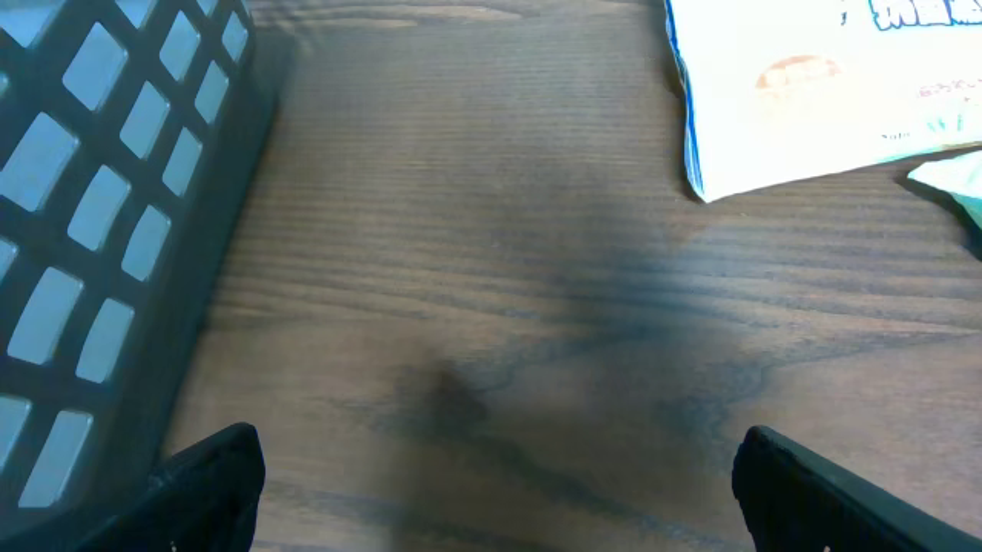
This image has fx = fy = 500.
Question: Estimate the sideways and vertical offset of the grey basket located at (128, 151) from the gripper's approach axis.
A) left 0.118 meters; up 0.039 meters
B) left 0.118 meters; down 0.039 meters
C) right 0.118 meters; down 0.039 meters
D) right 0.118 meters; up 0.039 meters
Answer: A

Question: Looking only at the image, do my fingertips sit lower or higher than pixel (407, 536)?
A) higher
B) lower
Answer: A

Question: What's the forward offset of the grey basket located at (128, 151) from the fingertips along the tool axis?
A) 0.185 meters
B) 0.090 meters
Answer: B

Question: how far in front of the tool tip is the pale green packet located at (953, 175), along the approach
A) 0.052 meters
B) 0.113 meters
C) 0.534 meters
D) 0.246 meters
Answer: B

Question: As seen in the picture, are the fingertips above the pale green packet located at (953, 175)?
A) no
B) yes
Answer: A

